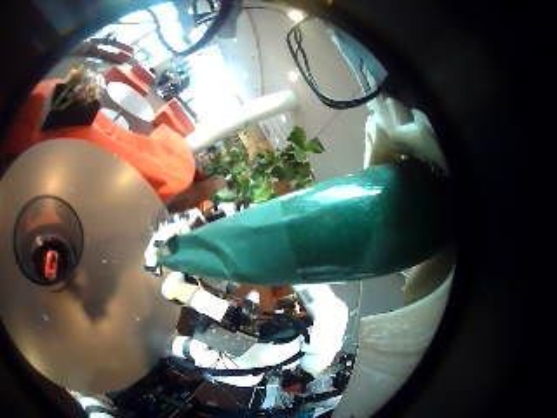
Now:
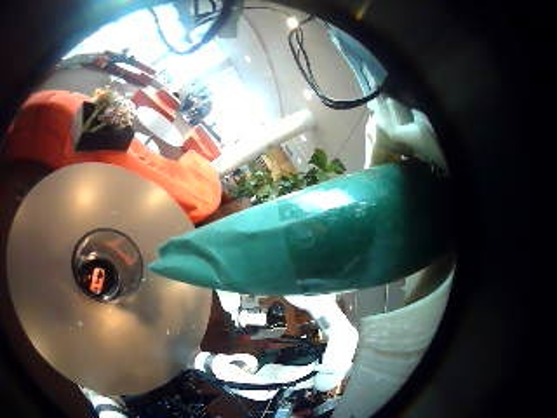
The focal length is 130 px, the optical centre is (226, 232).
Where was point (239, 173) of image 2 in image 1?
[214, 150]
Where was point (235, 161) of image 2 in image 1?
[211, 137]
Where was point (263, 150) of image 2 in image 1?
[240, 127]
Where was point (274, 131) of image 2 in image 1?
[253, 109]
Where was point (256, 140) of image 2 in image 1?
[234, 117]
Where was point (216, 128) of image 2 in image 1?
[192, 103]
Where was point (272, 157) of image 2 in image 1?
[248, 134]
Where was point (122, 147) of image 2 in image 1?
[88, 122]
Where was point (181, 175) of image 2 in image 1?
[152, 150]
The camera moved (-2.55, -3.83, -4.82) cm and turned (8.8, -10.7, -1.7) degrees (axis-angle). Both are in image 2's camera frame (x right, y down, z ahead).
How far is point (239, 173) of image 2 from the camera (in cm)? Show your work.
Same point in image 1: (214, 150)
Lens distortion: too large to triangulate
Depth by eye ≈ 453.6 cm
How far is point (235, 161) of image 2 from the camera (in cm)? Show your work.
Same point in image 1: (211, 137)
Lens distortion: too large to triangulate
Depth by eye ≈ 314.4 cm
